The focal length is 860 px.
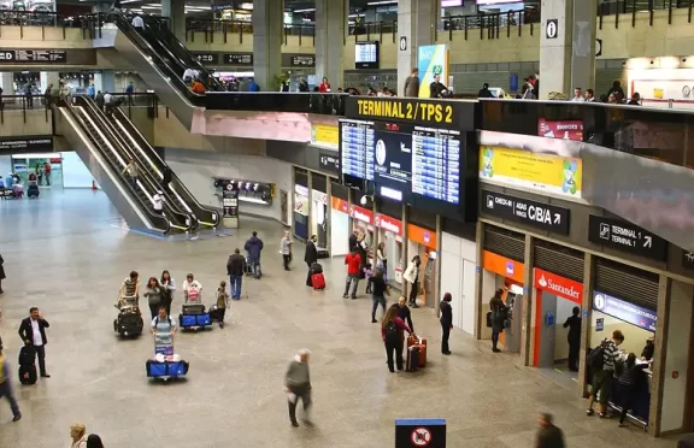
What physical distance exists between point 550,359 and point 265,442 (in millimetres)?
6371

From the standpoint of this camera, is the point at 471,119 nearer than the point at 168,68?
Yes

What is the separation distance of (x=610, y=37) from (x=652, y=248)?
15221 millimetres

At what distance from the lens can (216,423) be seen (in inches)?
522

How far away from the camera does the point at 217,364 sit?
53.5 feet

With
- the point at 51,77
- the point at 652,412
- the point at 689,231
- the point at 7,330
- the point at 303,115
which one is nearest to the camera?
the point at 689,231

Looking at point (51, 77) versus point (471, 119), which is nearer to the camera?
point (471, 119)

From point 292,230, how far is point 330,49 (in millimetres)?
7033

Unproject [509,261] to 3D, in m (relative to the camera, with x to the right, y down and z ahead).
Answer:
(3.25, 0.76, 17.00)

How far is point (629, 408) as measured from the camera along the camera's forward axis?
13471 millimetres

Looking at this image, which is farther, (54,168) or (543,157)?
(54,168)

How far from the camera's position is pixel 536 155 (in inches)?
613

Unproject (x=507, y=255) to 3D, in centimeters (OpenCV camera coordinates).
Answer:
(323, 64, 1704)

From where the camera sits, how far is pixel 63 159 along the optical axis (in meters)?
46.8

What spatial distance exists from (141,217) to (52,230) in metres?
3.55

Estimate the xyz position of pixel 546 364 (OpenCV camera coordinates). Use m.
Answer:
(3.83, 2.70, 16.23)

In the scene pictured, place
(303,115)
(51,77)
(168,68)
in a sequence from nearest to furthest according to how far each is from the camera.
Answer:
1. (303,115)
2. (168,68)
3. (51,77)

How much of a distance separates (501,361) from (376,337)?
286 cm

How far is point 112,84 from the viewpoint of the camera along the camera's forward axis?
175ft

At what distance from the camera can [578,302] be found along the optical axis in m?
14.7

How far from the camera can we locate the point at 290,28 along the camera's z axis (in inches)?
1908

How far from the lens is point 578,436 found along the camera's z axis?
12.7 meters

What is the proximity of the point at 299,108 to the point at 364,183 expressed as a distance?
241 inches
